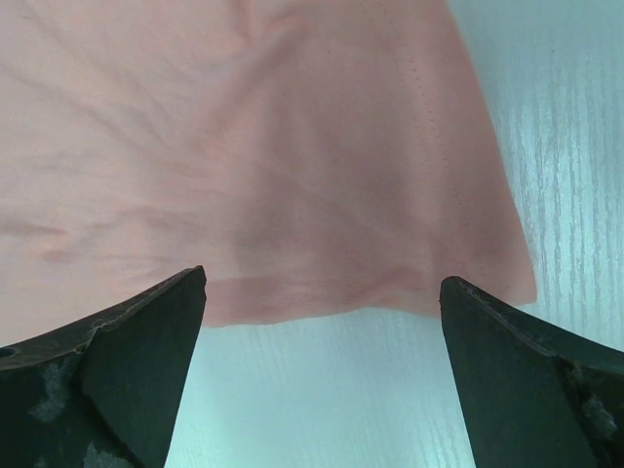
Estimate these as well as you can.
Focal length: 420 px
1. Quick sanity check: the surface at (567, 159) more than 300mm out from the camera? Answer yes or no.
no
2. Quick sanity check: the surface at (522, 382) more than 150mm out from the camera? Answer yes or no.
no
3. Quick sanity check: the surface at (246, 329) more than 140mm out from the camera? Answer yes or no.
yes
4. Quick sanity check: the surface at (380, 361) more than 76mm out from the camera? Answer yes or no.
yes
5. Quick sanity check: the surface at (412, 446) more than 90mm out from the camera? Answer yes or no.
yes
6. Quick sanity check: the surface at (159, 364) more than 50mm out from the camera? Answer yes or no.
yes
